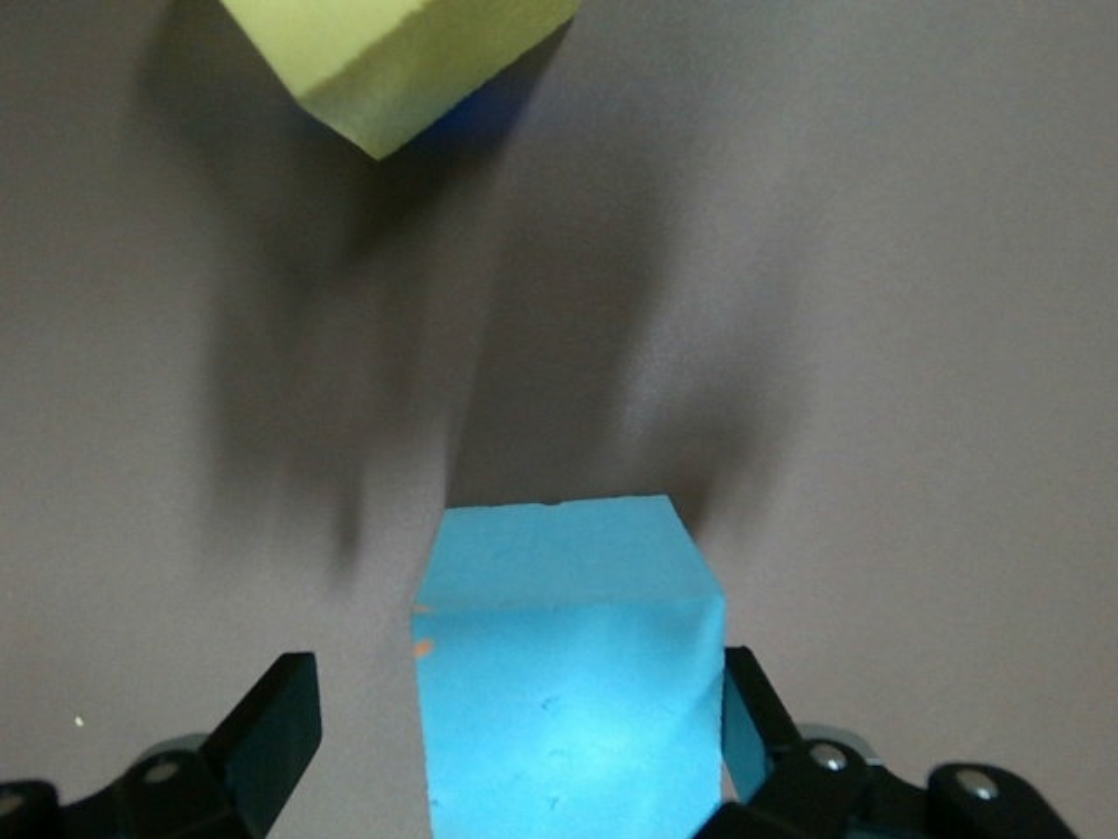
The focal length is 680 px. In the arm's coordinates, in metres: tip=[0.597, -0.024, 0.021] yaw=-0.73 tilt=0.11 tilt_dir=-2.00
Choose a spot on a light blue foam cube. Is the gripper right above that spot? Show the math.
Light blue foam cube: at (570, 673)
Going straight down, the gripper lands at: (518, 668)
Gap right in the picture ≈ 0.011 m
Gap up in the picture ≈ 0.019 m
Picture right, in the arm's axes = (cos(yaw), sin(yaw)) = (cos(-0.73), sin(-0.73)) = (0.745, -0.667)
Picture up, in the arm's axes = (-sin(yaw), cos(yaw)) = (0.667, 0.745)
Move = gap right · picture right + gap up · picture up = 0.011 · (0.745, -0.667) + 0.019 · (0.667, 0.745) = (0.021, 0.007) m
Target = tip + move = (0.597, -0.024) + (0.021, 0.007) = (0.618, -0.017) m
Distance to move = √(0.021² + 0.007²) = 0.022 m
Lined up (within 0.02 m)? 0.022 ≥ 0.02, so no
